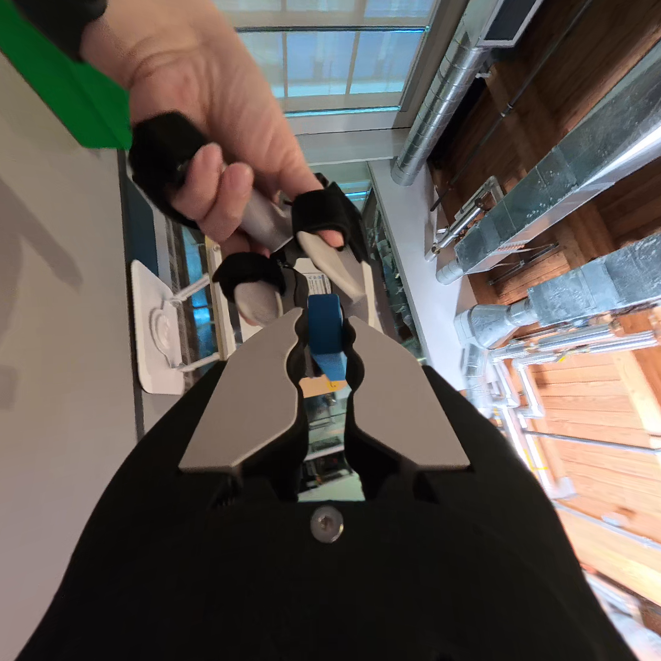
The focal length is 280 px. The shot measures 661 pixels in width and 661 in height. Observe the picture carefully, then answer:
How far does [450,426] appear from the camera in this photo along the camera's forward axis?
73mm

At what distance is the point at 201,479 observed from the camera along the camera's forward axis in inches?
2.41

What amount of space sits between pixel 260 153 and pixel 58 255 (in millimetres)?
289

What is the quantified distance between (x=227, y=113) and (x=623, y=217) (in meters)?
2.921

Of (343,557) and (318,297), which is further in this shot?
(318,297)

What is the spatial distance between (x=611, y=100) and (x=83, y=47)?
2179mm

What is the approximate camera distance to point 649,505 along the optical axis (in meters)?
2.183

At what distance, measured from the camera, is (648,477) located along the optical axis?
2.146m

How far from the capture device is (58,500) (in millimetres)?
247

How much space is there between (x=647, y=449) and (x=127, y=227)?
2807mm

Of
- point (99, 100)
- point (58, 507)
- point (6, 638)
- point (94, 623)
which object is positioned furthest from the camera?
point (99, 100)

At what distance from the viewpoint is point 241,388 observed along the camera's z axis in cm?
8.4

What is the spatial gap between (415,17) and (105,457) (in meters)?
3.812

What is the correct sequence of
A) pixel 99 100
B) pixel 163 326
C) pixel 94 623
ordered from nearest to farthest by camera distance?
pixel 94 623
pixel 99 100
pixel 163 326

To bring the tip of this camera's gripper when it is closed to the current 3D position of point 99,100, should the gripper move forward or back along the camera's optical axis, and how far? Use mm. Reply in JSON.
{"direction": "forward", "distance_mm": 183}

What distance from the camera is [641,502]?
2227 millimetres

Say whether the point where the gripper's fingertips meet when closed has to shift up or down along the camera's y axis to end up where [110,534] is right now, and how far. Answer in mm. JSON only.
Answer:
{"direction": "down", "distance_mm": 45}

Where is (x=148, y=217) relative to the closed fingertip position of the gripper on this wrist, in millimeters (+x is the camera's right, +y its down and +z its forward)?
(-367, -221, 415)

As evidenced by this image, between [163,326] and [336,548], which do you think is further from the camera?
[163,326]

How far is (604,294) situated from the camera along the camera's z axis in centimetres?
164.5

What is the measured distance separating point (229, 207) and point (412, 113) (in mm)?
4185

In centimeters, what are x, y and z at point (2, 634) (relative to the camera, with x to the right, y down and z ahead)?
(-22.2, 20.6, 18.8)

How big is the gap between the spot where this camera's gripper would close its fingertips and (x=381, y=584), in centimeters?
11.2

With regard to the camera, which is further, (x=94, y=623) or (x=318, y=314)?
(x=318, y=314)

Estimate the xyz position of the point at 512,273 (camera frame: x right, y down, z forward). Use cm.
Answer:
(193.9, -60.8, 296.1)

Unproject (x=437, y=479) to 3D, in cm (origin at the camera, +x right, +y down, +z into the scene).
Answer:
(2.4, 3.3, 6.1)

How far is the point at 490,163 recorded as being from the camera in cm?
298.1
